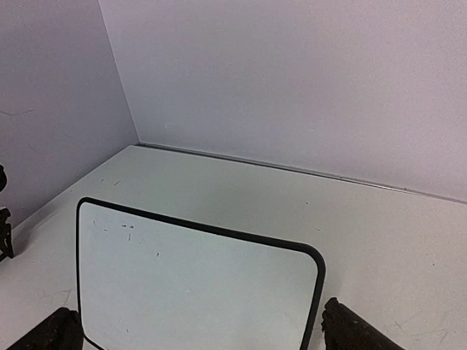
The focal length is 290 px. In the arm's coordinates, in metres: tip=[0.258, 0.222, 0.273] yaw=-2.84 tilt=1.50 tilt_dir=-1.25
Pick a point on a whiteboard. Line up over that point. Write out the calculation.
Whiteboard: at (189, 301)
Spot straight below the gripper: below the picture
Offset right in the picture ≈ -0.039 m
Offset up in the picture ≈ 0.114 m
Picture right, in the arm's axes = (cos(yaw), sin(yaw)) = (cos(-2.84), sin(-2.84)) = (-0.955, -0.297)
Picture up, in the arm's axes = (-sin(yaw), cos(yaw)) = (0.297, -0.955)
Move = offset right · picture right + offset up · picture up = -0.039 · (-0.955, -0.297) + 0.114 · (0.297, -0.955) = (0.071, -0.097) m
New position = tip + move = (0.258, 0.222) + (0.071, -0.097) = (0.329, 0.125) m
Distance to move = √(0.071² + (-0.097)²) = 0.120 m
Lined up before the move (within 0.02 m)? 0.120 ≥ 0.02, so no
